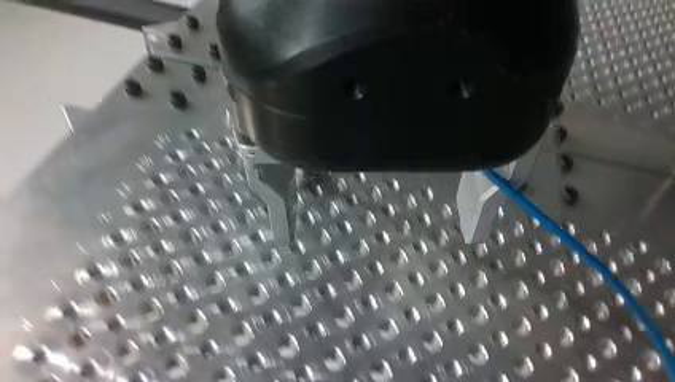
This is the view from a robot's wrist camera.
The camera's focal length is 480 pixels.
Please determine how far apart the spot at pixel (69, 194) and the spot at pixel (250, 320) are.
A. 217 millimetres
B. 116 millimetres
B. 116 millimetres
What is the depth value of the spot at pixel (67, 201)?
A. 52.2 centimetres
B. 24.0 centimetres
B. 24.0 centimetres
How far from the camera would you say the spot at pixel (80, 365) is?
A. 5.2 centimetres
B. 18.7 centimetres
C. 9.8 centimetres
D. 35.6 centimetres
B. 18.7 centimetres
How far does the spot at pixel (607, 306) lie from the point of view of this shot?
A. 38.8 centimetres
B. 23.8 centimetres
B. 23.8 centimetres
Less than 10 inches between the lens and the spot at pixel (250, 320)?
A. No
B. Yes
B. Yes
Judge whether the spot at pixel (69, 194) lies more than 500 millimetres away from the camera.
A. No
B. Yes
A. No
